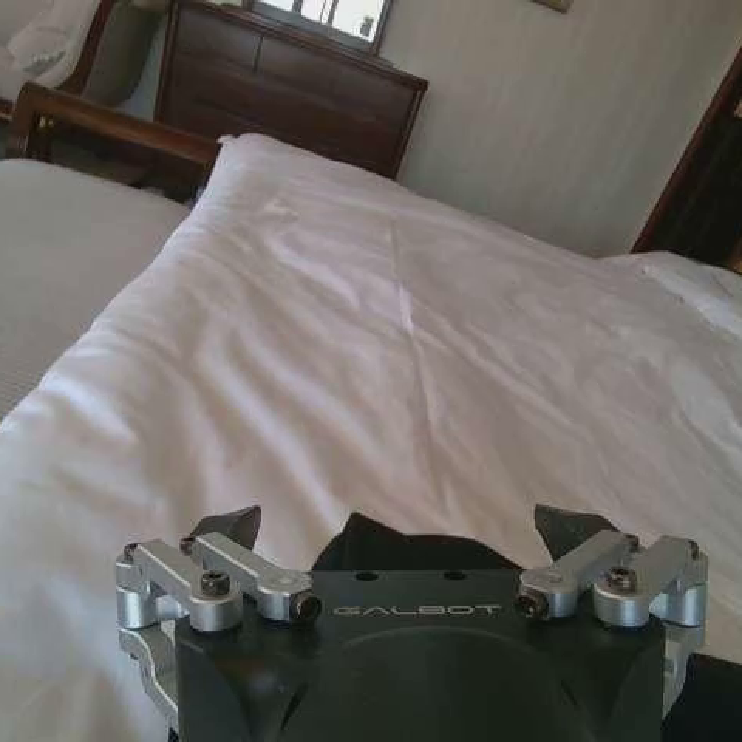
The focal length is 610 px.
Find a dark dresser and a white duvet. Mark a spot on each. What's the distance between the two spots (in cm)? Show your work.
Dark dresser: pixel (241, 73), depth: about 268.3 cm
White duvet: pixel (340, 343), depth: about 60.1 cm
Difference across the image: about 142.1 cm
Depth difference = 268.3 - 60.1 = 208.2 cm
Total distance = sqrt(difference across the image^2 + depth difference^2) = sqrt(142.1^2 + 208.2^2) = 252.1 cm
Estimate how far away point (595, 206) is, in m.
3.525
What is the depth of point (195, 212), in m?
0.909
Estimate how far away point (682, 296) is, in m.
1.486
